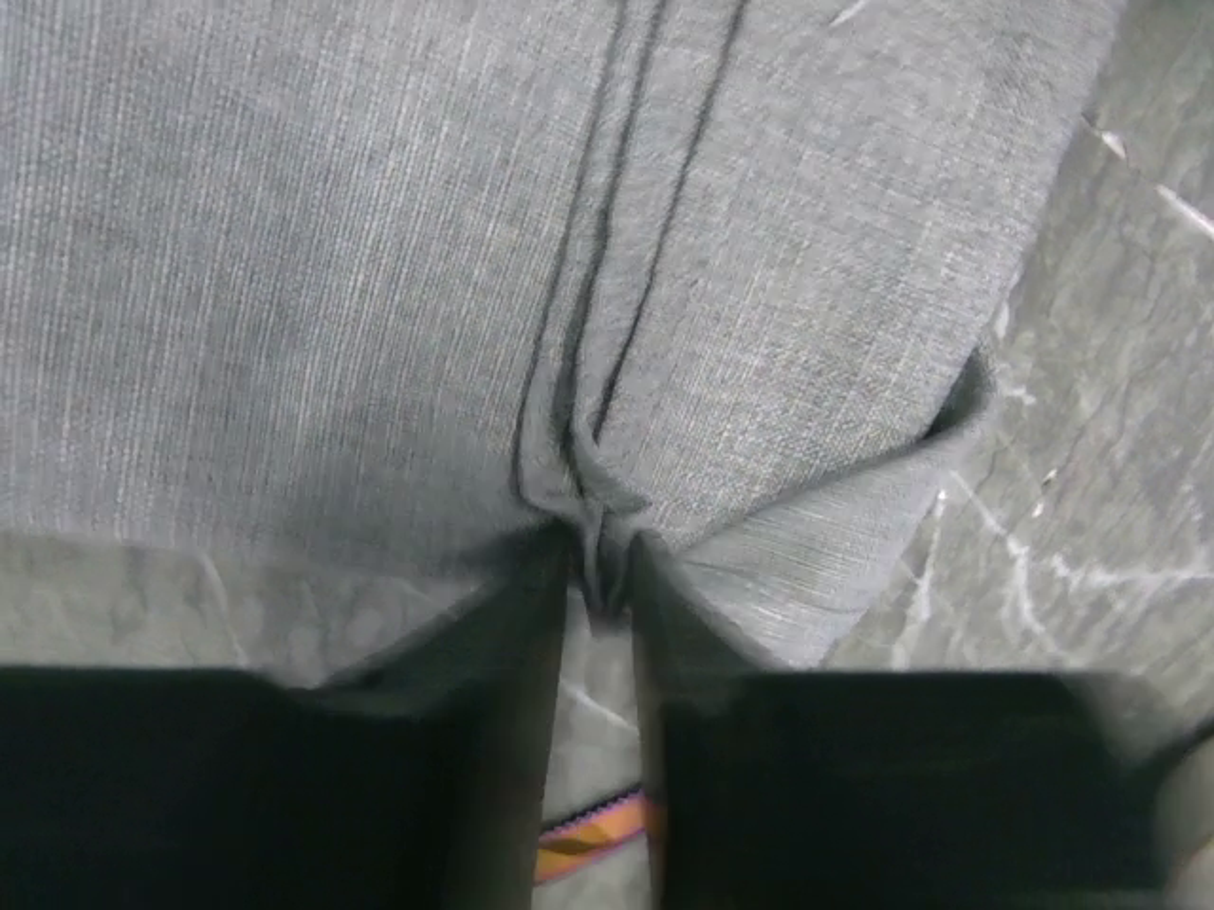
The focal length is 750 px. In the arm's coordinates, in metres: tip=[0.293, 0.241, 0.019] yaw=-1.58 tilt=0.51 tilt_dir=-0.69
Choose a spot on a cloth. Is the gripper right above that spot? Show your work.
Cloth: pixel (382, 285)
Going straight down, the gripper lands at: (594, 543)
Gap right in the image ~ -0.033 m
Gap up in the image ~ 0.056 m
Image right, in the arm's axes = (cos(yaw), sin(yaw)) = (cos(-1.58), sin(-1.58)) = (-0.009, -1.000)
Image up, in the arm's axes = (-sin(yaw), cos(yaw)) = (1.000, -0.009)
Move = gap right * image right + gap up * image up = -0.033 * (-0.009, -1.000) + 0.056 * (1.000, -0.009) = (0.056, 0.032) m
New position = tip + move = (0.293, 0.241) + (0.056, 0.032) = (0.349, 0.273) m
Distance to move = sqrt(0.056**2 + 0.032**2) = 0.064 m
Lined up (within 0.02 m)? 0.064 >= 0.02, so no
